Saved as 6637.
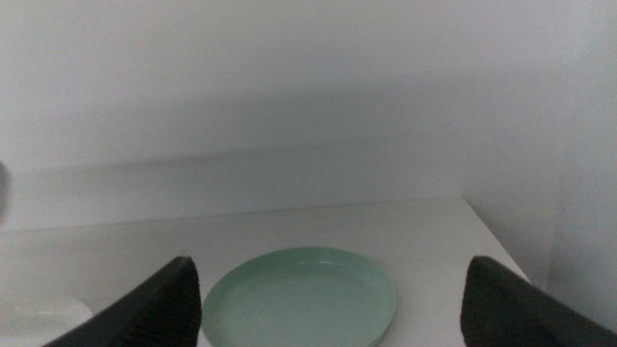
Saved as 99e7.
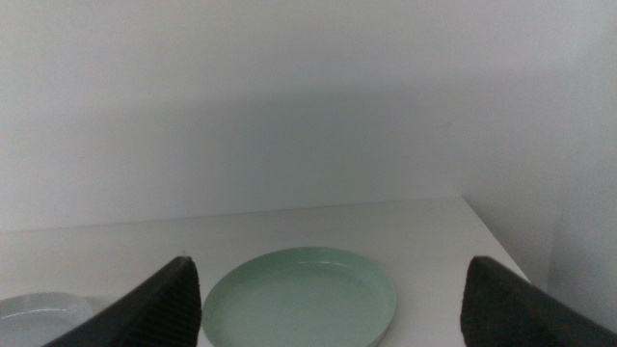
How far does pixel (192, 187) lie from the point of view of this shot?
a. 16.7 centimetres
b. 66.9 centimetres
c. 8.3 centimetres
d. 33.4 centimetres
b.
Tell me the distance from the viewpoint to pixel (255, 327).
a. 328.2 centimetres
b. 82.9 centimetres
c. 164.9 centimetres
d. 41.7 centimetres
d.
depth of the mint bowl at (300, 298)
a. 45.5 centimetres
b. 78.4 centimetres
a.
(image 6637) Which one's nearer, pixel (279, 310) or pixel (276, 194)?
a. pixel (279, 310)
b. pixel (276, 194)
a.
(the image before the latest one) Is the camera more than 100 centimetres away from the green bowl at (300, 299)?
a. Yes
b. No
b.
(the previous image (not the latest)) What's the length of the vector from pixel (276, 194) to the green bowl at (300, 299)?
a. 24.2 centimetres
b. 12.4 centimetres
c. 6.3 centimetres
a.
